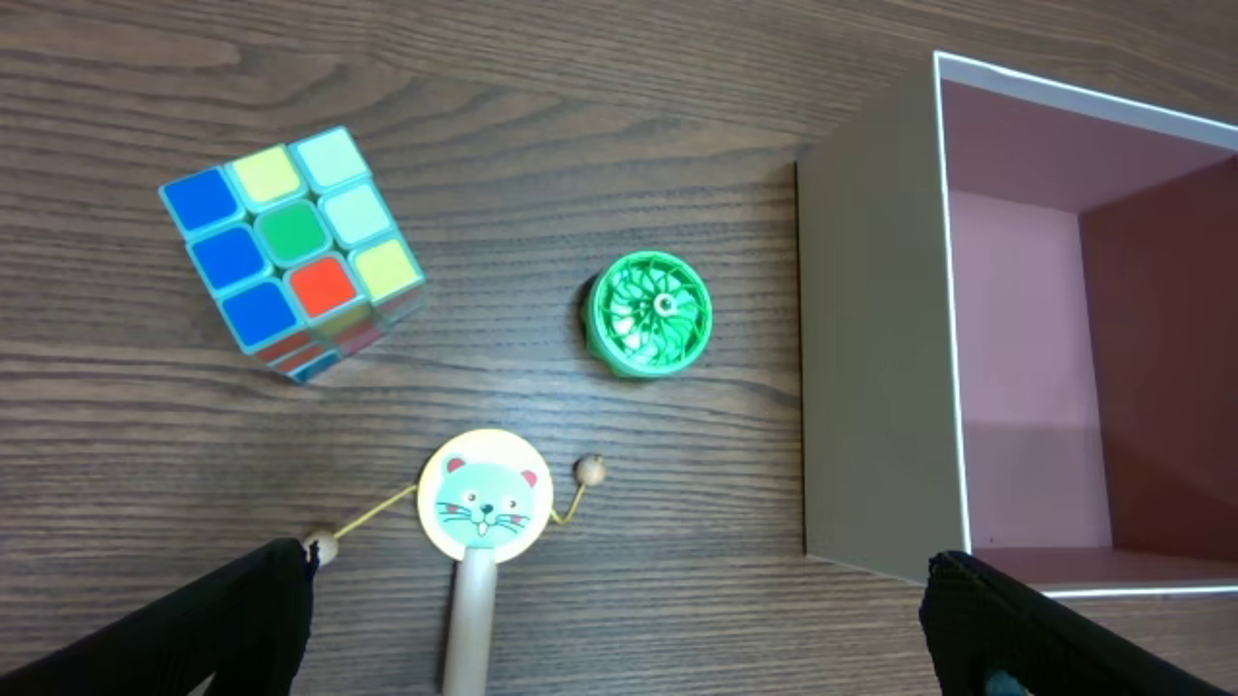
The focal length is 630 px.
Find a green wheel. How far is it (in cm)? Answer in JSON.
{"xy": [647, 312], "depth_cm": 25.3}
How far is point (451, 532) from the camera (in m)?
0.230
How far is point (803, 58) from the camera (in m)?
0.328
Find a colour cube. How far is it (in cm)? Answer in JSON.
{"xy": [298, 250], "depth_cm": 18.7}
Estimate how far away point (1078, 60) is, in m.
0.391
